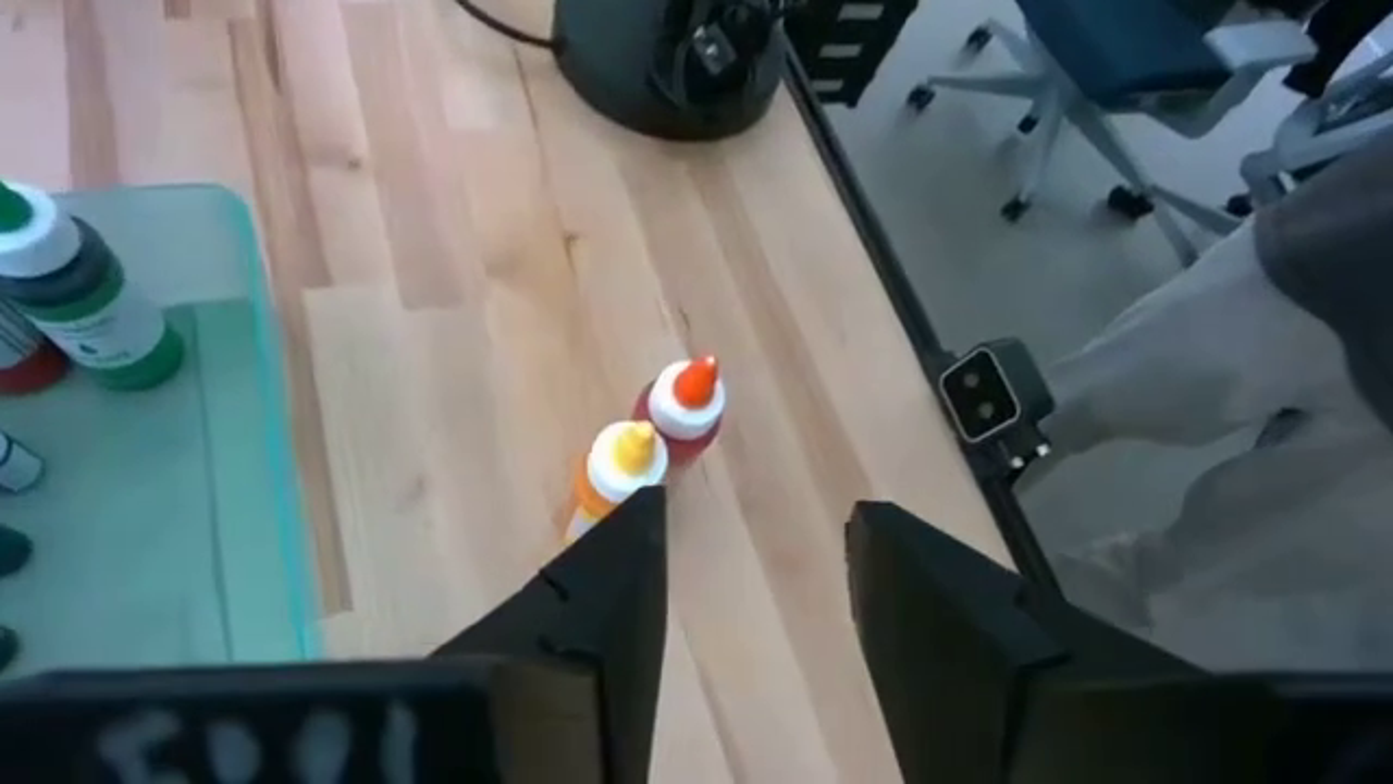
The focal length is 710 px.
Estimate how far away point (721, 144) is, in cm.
45.1
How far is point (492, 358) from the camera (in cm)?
35.1
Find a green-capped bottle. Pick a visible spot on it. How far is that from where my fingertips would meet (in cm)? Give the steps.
Where the fingertips would meet: at (768, 522), depth ~ 11.0 cm
Green-capped bottle: at (66, 286), depth ~ 23.6 cm
Ahead = object depth - fingertip depth = 23.6 - 11.0 = 12.6 cm
Right of the fingertips ~ -22.6 cm
Down from the fingertips ~ -5.7 cm
Straight-line distance = sqrt(ahead**2 + right**2 + down**2) = sqrt(12.6**2 + (-22.6)**2 + (-5.7)**2) = 26.5 cm
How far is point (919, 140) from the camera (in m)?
1.832
